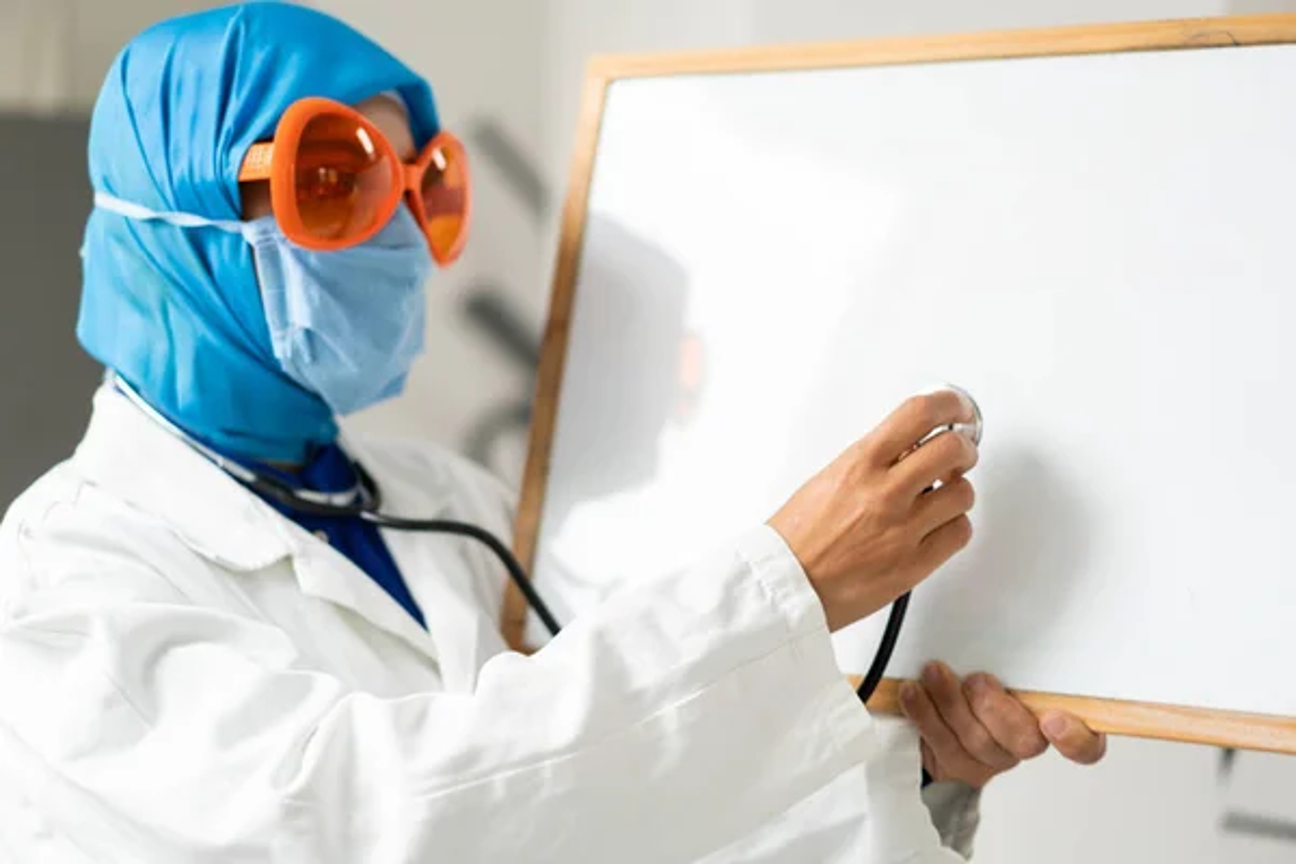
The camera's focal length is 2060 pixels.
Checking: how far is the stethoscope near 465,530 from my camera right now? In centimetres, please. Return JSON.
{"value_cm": 117.9}
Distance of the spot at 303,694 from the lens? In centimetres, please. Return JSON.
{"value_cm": 101.3}
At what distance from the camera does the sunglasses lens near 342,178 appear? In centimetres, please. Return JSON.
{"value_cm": 114.7}
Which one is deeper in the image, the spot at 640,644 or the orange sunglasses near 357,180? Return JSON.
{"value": "orange sunglasses near 357,180"}
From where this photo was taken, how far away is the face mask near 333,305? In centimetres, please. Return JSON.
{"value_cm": 114.9}
